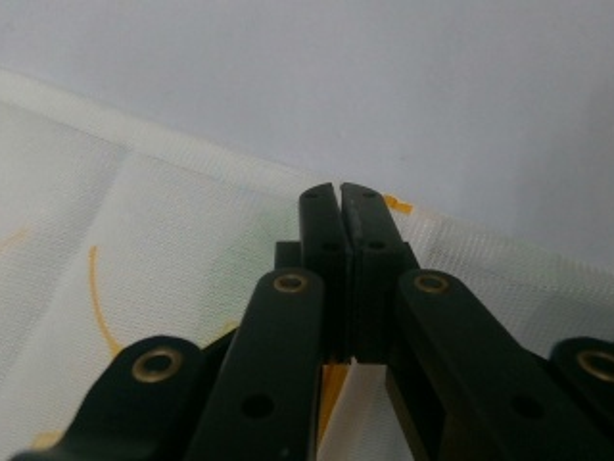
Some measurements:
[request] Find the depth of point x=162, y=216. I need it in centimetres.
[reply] 11.7cm
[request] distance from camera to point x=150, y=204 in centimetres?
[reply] 11.8cm
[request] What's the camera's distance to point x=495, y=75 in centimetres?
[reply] 12.9cm
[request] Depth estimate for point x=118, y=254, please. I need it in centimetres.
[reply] 11.4cm
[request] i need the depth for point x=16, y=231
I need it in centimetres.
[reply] 11.7cm
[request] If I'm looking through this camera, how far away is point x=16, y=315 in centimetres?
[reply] 10.9cm
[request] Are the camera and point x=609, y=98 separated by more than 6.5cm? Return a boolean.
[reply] true
